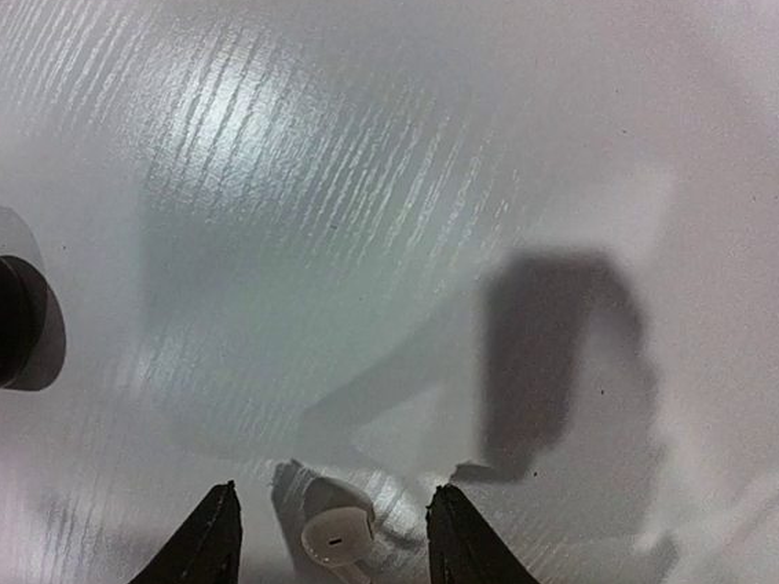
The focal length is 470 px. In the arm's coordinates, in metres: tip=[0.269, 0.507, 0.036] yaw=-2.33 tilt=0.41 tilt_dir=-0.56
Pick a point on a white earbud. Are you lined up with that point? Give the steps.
White earbud: at (337, 536)
Where the gripper would land: (344, 473)
Error right in the image: about 0.000 m
Error up in the image: about -0.017 m
Image right, in the arm's axes = (cos(yaw), sin(yaw)) = (cos(-2.33), sin(-2.33)) = (-0.688, -0.725)
Image up, in the arm's axes = (-sin(yaw), cos(yaw)) = (0.725, -0.688)
Move = error right * image right + error up * image up = 0.000 * (-0.688, -0.725) + (-0.017) * (0.725, -0.688) = (-0.012, 0.012) m
Goal = tip + move = (0.269, 0.507) + (-0.012, 0.012) = (0.257, 0.519) m
Length of the move = sqrt((-0.012)^2 + 0.012^2) = 0.017 m
Lined up (within 0.02 m)? 0.017 < 0.02, so yes
